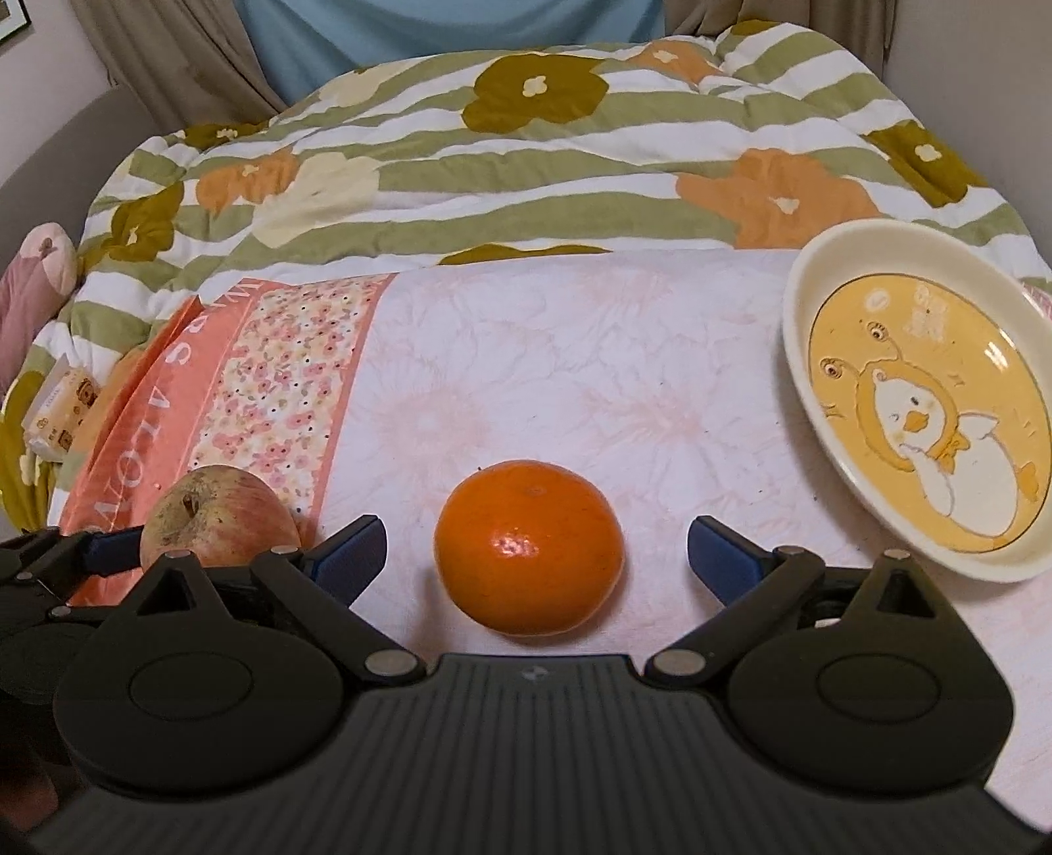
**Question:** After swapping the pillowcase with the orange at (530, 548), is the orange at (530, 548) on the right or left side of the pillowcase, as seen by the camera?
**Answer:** Left.

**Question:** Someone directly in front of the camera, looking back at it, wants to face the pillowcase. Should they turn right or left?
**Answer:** Right.

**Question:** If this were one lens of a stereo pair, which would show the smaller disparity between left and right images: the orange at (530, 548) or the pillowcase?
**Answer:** The pillowcase.

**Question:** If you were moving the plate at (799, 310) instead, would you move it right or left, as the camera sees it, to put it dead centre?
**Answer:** Left.

